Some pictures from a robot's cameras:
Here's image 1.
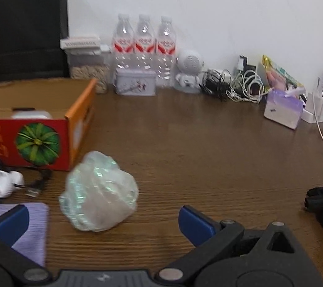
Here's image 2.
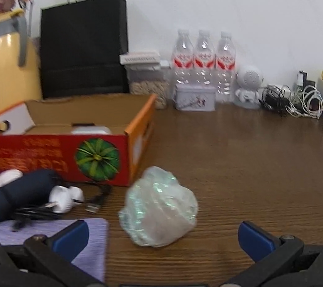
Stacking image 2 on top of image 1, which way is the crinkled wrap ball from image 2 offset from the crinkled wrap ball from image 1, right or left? Right.
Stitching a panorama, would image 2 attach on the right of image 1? No.
